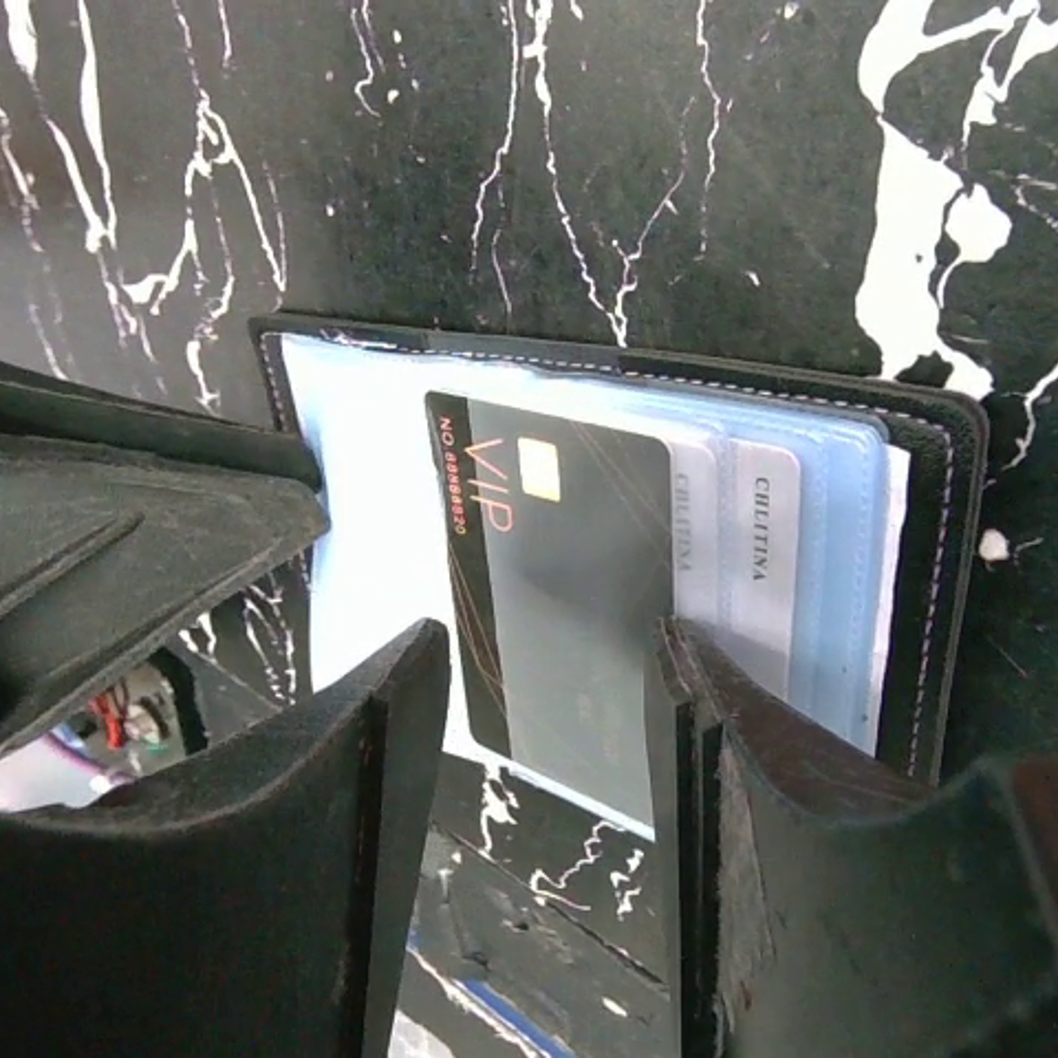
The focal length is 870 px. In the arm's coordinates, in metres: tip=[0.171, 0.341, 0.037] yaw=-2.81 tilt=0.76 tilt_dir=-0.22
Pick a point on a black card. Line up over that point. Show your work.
Black card: at (554, 501)
Spot straight below the gripper: (606, 590)
Gap right in the image ≈ -0.012 m
Gap up in the image ≈ 0.016 m
Image right, in the arm's axes = (cos(yaw), sin(yaw)) = (cos(-2.81), sin(-2.81)) = (-0.946, -0.326)
Image up, in the arm's axes = (-sin(yaw), cos(yaw)) = (0.326, -0.946)
Move = gap right × image right + gap up × image up = -0.012 × (-0.946, -0.326) + 0.016 × (0.326, -0.946) = (0.017, -0.011) m
New position = tip + move = (0.171, 0.341) + (0.017, -0.011) = (0.188, 0.330) m
Distance to move = √(0.017² + (-0.011)²) = 0.02025 m
Lined up already (within 0.02 m)? 0.02025 ≥ 0.02, so no
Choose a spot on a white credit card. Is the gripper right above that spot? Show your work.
White credit card: at (763, 501)
Spot straight below the gripper: (606, 590)
Gap right in the image ≈ 0.028 m
Gap up in the image ≈ 0.027 m
Image right, in the arm's axes = (cos(yaw), sin(yaw)) = (cos(-2.81), sin(-2.81)) = (-0.946, -0.326)
Image up, in the arm's axes = (-sin(yaw), cos(yaw)) = (0.326, -0.946)
Move = gap right × image right + gap up × image up = 0.028 × (-0.946, -0.326) + 0.027 × (0.326, -0.946) = (-0.018, -0.035) m
New position = tip + move = (0.171, 0.341) + (-0.018, -0.035) = (0.153, 0.306) m
Distance to move = √((-0.018)² + (-0.035)²) = 0.039 m
Lined up (within 0.02 m)? 0.039 ≥ 0.02, so no
